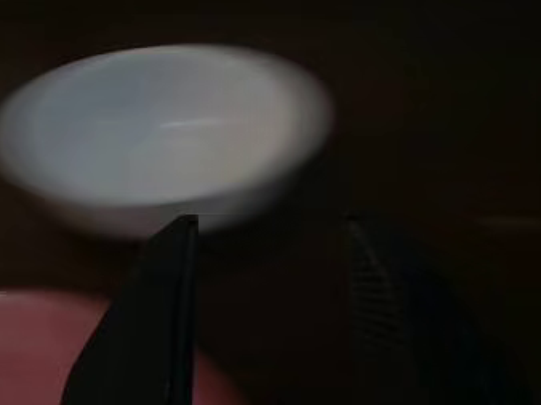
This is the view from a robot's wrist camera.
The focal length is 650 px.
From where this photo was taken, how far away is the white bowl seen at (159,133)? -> 0.392 m.
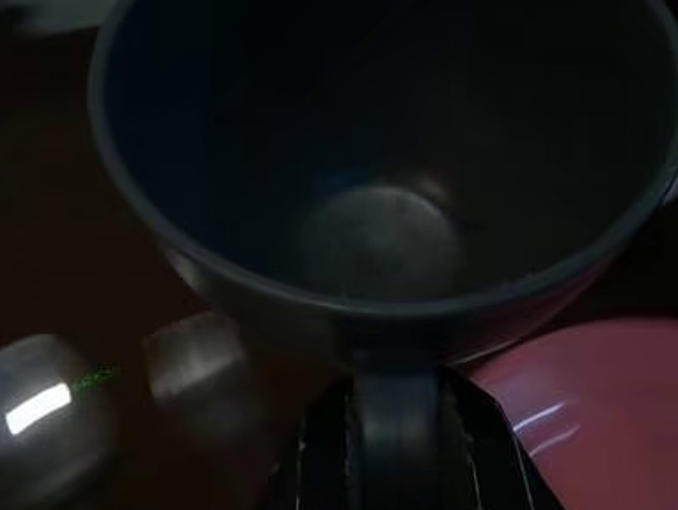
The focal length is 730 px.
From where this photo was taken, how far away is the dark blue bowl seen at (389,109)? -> 0.157 m.
